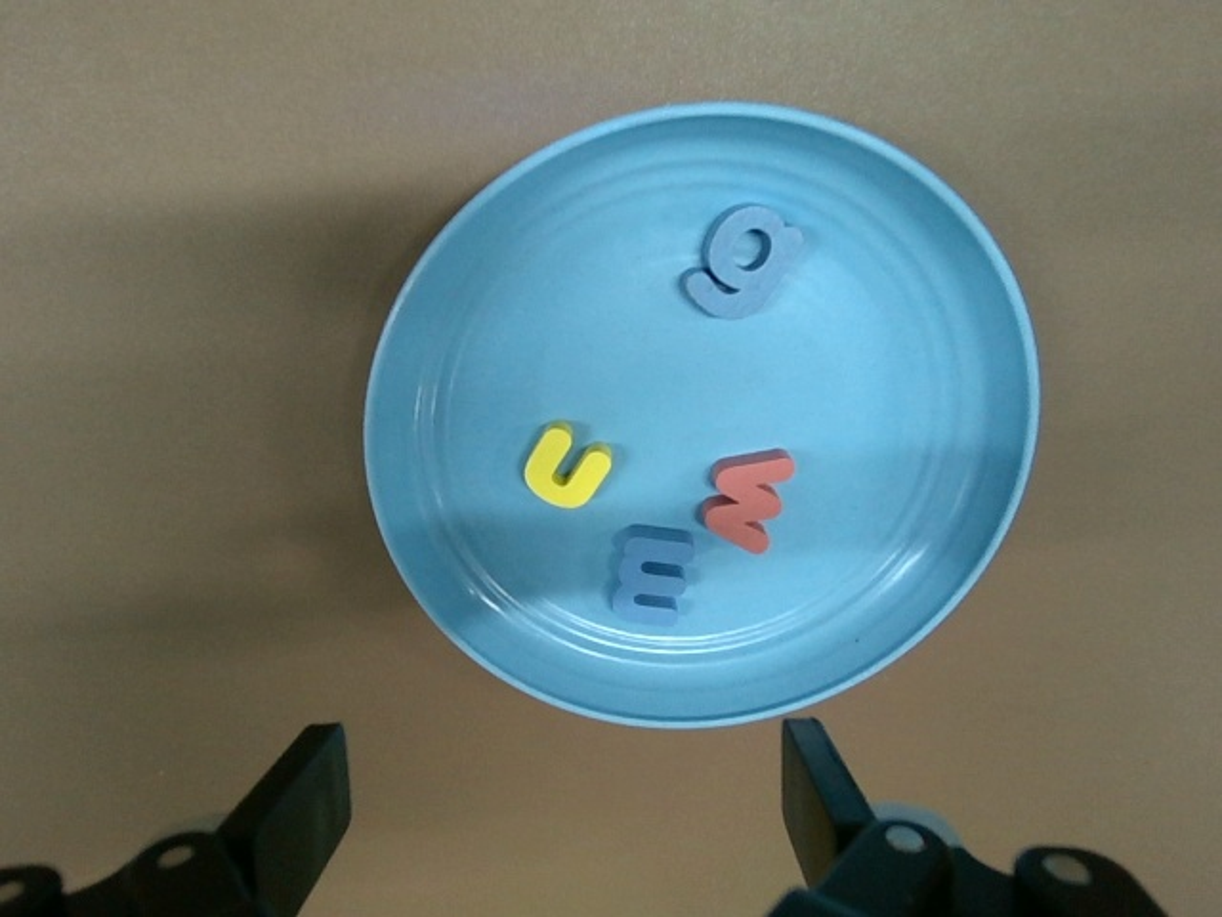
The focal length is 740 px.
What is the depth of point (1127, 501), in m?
0.26
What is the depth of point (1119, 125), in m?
0.21
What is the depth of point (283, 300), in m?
0.22
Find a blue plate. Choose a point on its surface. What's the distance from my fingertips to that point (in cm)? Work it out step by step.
Where the fingertips would meet: pixel (566, 730), depth ≈ 16.4 cm
Blue plate: pixel (884, 367), depth ≈ 22.8 cm
Forward = object depth - fingertip depth = 22.8 - 16.4 = 6.4 cm
Right of the fingertips ≈ 9.4 cm
Down from the fingertips ≈ -8.9 cm
Distance = √(forward² + right² + down²) = √(6.4² + 9.4² + (-8.9)²) = 14.4 cm
